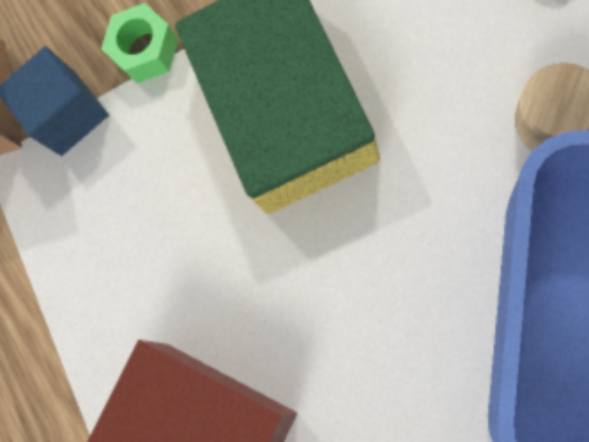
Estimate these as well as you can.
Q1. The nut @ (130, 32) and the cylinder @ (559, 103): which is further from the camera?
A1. The nut

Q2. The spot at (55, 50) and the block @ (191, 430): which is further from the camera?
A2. The spot at (55, 50)

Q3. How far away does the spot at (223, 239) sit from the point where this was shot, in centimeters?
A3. ~35 cm

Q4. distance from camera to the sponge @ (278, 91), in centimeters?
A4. ~33 cm

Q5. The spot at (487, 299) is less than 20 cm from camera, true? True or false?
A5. False

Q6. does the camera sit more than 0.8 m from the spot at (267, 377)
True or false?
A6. False

